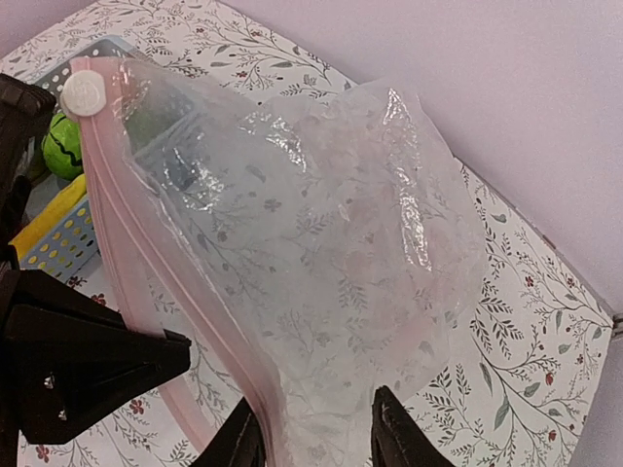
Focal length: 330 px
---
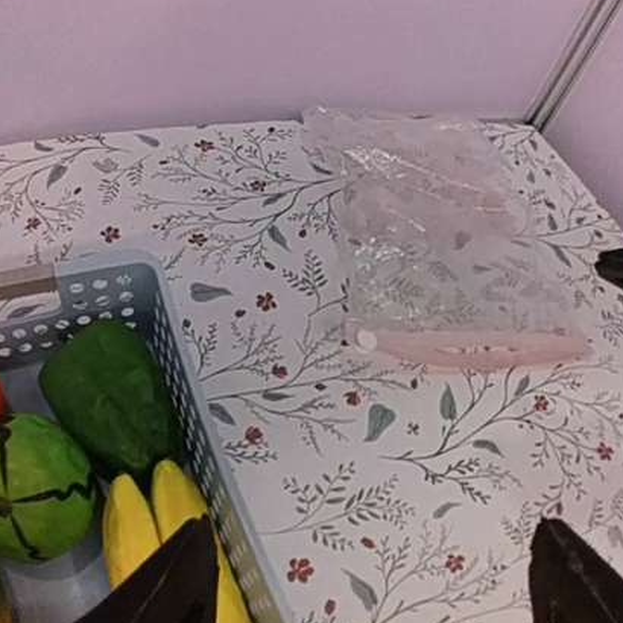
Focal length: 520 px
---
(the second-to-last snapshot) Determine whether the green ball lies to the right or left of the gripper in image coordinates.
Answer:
Left.
